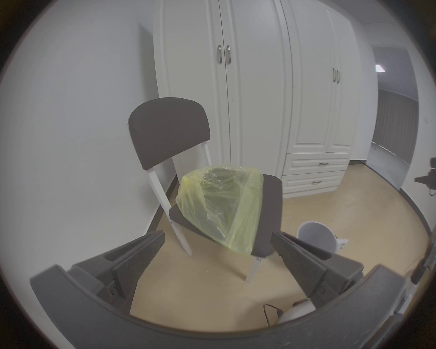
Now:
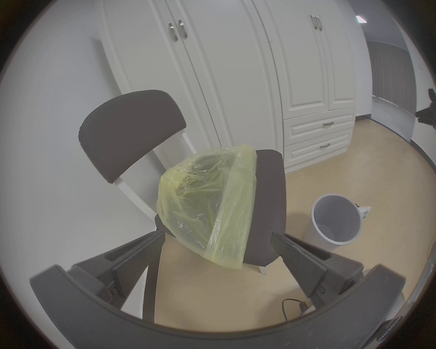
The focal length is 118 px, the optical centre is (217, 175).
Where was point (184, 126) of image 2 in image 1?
[209, 138]
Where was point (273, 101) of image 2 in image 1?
[283, 136]
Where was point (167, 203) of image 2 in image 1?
[194, 199]
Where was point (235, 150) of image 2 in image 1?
[248, 170]
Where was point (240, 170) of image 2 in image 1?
[251, 187]
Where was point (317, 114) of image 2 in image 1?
[316, 154]
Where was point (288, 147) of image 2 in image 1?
[285, 176]
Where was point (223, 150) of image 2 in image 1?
[237, 168]
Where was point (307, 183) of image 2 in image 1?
[295, 211]
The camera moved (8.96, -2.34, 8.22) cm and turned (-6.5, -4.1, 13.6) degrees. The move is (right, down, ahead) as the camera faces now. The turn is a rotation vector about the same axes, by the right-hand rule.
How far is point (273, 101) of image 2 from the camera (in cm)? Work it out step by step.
Same point in image 1: (283, 136)
Lens distortion: too large to triangulate
Estimated depth ≈ 53.8 cm
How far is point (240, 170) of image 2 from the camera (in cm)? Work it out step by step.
Same point in image 1: (251, 187)
Lens distortion: small
Without the rotation = (251, 187) rotated by (6.5, 4.1, -13.6) degrees = (261, 164)
Shift in x = 261 - 240 = 21 px
Pixels from centre = 261 - 217 = 44 px
Depth = (focal length × move right - pixels from centre × move ahead) / shift = (118 × 8.96 - 44 × 8.22) / 21 = (1057.28 - 361.68) / 21 = 695.6 / 21 = 33.1 cm
